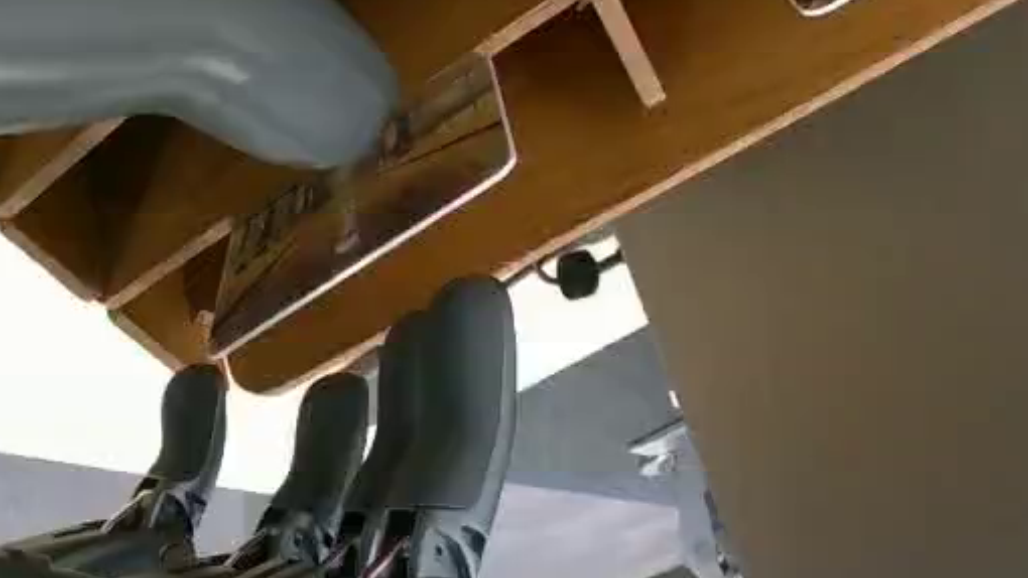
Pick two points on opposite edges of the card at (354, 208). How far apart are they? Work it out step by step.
Physical span ≈ 5.5 cm
Edge pixels: (210, 311), (502, 104)
Span in the image = sqrt((502 - 210)^2 + (311 - 104)^2) = 358 px
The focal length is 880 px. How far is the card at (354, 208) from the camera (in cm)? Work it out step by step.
Depth = focal length * physical span / span in the image = 880 * 5.5 / 358 = 13.5 cm
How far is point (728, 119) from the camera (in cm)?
13.9
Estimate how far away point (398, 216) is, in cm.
11.9
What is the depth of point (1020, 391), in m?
0.23
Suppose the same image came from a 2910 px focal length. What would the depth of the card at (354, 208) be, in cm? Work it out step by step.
Depth = focal length * physical span / span in the image = 2910 * 5.5 / 358 = 44.7 cm
